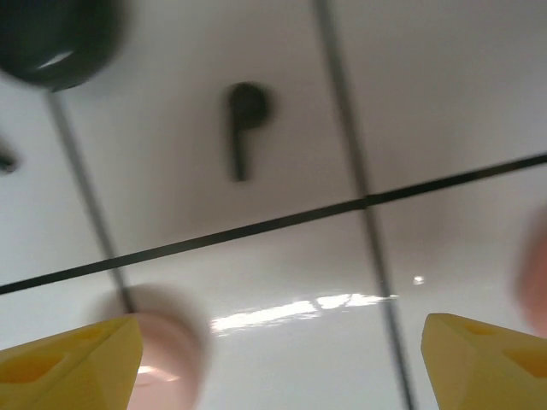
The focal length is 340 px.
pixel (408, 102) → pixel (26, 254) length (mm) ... 157
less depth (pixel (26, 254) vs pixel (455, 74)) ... pixel (455, 74)
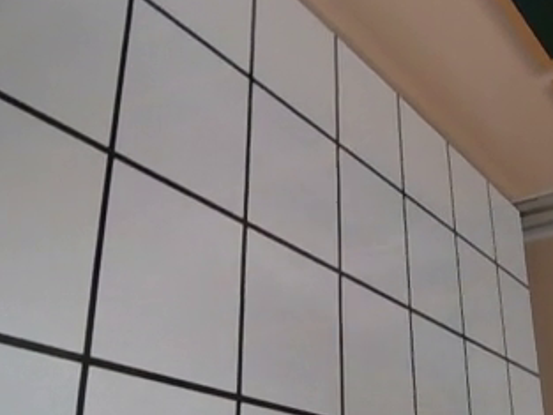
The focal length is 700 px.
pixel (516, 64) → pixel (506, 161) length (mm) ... 173
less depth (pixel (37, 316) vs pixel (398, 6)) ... pixel (37, 316)
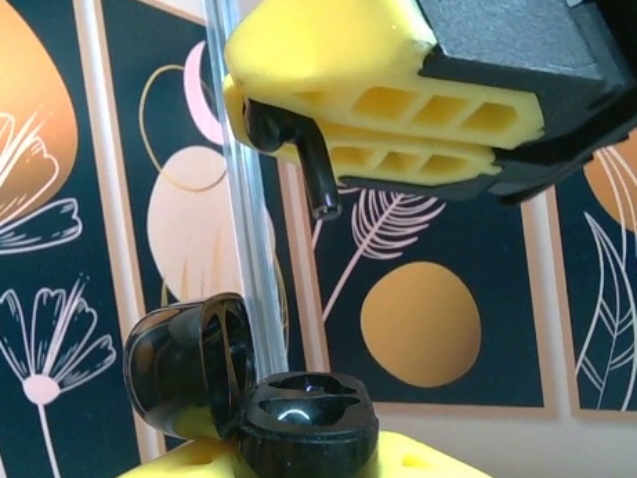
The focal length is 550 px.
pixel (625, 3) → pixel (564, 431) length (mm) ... 692
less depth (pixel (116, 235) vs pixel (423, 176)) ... pixel (423, 176)
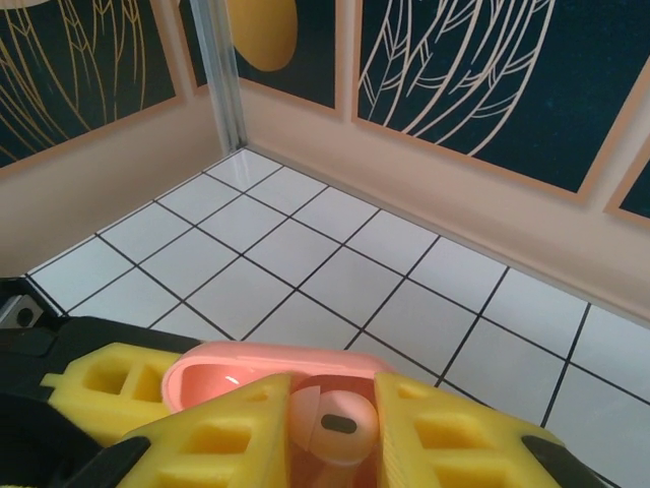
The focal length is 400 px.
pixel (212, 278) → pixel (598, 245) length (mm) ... 475
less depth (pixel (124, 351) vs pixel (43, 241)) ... pixel (124, 351)
